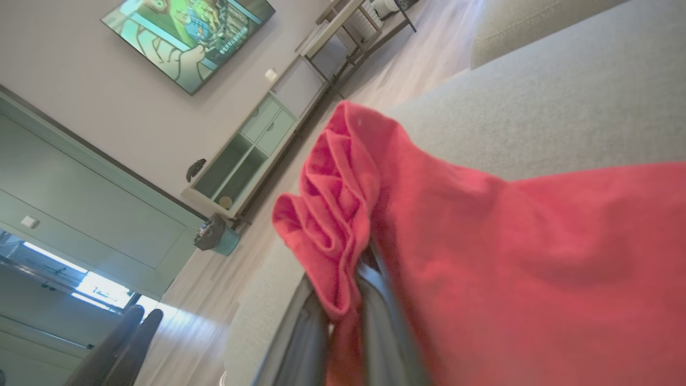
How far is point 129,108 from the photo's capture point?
6.217 feet

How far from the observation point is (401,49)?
1915 millimetres

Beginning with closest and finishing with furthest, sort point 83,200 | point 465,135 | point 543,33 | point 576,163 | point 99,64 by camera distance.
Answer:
point 576,163 < point 465,135 < point 543,33 < point 99,64 < point 83,200

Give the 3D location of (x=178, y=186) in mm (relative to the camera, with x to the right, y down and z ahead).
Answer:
(-1327, -222, 2115)

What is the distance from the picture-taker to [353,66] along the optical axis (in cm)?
252.1

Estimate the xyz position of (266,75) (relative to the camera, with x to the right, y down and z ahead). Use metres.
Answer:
(-0.664, -1.202, 2.278)

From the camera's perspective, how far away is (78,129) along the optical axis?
69.45 inches

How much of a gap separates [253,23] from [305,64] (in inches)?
21.66

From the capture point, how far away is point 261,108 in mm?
2075

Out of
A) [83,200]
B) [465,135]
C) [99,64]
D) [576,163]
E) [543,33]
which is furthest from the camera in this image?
[83,200]

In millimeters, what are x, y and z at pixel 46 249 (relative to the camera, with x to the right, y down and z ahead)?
(-2218, 264, 1867)

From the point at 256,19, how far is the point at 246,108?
778mm

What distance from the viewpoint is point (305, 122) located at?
270.6 centimetres

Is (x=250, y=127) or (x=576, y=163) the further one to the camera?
(x=250, y=127)

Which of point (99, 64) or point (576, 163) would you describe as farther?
point (99, 64)

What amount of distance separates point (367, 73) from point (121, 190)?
7.230ft

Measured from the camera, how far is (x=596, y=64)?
18.0 centimetres

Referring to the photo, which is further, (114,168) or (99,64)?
(114,168)

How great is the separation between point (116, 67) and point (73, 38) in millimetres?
294

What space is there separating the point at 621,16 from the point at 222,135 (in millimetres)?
2439

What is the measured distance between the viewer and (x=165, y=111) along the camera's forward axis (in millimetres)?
2013

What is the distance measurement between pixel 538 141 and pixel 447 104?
0.145 m

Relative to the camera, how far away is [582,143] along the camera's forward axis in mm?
151
